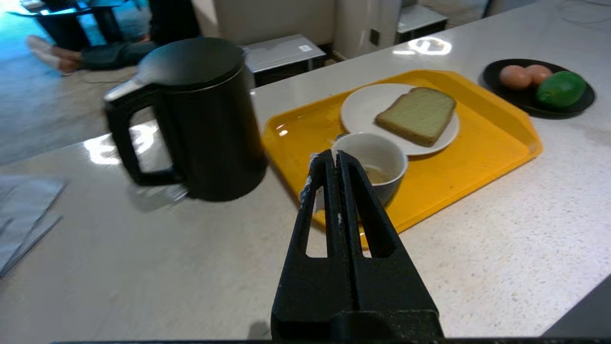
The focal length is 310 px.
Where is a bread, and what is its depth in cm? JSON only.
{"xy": [416, 117], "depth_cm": 55.0}
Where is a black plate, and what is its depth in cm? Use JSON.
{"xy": [521, 98], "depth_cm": 61.7}
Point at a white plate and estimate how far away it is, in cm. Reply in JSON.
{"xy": [372, 99], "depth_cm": 61.0}
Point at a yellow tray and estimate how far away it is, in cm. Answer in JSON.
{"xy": [495, 146], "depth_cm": 53.6}
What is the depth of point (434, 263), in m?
0.395
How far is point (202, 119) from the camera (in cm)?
36.5
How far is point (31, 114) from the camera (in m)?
2.099
